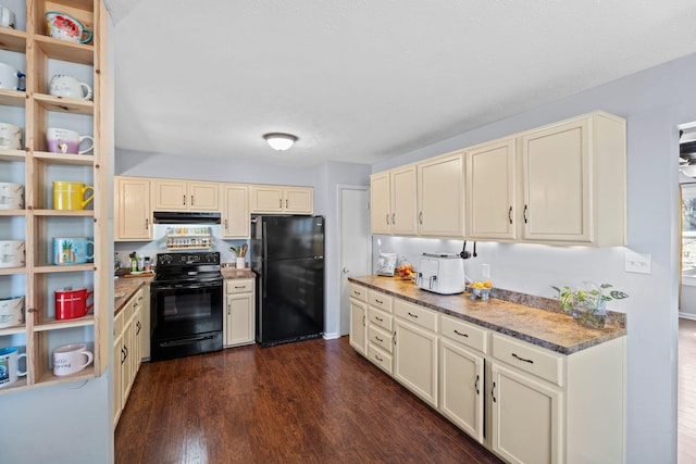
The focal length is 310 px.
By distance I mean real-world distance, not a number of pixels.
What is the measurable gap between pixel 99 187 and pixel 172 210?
290cm

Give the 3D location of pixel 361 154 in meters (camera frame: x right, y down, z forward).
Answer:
(0.18, -1.00, 3.99)

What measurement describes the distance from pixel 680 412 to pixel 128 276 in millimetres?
5602

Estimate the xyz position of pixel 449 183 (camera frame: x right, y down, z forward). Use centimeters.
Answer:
(92, -44, 277)

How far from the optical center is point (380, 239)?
4.54 meters

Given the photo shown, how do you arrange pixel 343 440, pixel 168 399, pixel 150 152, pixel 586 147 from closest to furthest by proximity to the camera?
pixel 586 147 → pixel 343 440 → pixel 168 399 → pixel 150 152

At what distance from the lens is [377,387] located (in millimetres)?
2951

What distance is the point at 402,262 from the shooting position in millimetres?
4035

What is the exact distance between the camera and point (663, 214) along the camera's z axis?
5.84 feet

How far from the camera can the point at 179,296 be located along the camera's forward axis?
142 inches

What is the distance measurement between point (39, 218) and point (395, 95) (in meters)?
2.09

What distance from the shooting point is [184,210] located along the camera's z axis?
12.9 feet

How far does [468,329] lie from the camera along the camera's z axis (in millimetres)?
2188

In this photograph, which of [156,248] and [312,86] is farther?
[156,248]

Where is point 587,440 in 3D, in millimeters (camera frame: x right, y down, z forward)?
(1346, 1172, 1723)

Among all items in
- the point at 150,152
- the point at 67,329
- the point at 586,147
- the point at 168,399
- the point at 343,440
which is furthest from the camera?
the point at 150,152

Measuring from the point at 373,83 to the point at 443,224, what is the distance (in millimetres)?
1428

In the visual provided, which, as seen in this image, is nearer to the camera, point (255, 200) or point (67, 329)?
point (67, 329)

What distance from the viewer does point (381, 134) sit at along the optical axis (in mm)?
3129

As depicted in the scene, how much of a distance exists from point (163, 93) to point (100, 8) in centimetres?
98

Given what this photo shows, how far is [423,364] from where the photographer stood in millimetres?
2598

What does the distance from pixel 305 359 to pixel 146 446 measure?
1.70 m

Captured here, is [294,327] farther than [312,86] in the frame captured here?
Yes
